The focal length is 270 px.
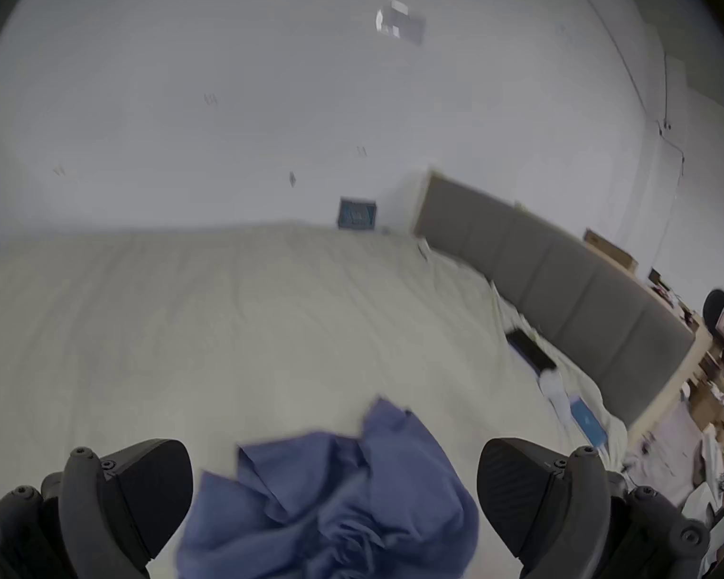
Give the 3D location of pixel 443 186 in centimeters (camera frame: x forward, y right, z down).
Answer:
(106.8, 35.0, -43.7)

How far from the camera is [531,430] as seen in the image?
1.359 feet

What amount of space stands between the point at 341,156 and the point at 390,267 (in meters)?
0.534

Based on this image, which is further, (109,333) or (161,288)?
(161,288)

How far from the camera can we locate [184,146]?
742mm

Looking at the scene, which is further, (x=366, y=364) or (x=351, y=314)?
(x=351, y=314)

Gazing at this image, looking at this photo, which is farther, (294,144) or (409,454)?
(294,144)

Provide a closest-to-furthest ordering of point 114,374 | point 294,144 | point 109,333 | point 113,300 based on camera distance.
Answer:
point 114,374 < point 109,333 < point 113,300 < point 294,144

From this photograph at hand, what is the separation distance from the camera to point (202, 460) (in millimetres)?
243

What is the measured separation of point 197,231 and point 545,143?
6.878ft

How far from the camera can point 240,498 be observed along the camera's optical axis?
22.2 cm

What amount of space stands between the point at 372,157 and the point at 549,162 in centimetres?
140.9

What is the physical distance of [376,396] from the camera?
0.413 meters

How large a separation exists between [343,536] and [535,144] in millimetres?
2060

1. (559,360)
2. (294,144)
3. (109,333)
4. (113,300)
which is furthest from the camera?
(294,144)

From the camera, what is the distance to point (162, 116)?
64.2 centimetres

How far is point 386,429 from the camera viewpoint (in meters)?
0.348

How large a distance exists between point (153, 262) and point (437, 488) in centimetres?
79.0

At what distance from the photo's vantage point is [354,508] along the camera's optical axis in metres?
0.244

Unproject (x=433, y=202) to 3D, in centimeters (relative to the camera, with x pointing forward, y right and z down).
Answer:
(112.4, 31.7, -38.2)

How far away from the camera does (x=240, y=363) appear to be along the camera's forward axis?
1.291 feet

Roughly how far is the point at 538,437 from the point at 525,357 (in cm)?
23.7

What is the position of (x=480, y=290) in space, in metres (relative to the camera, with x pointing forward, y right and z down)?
(0.829, 0.385, -0.001)
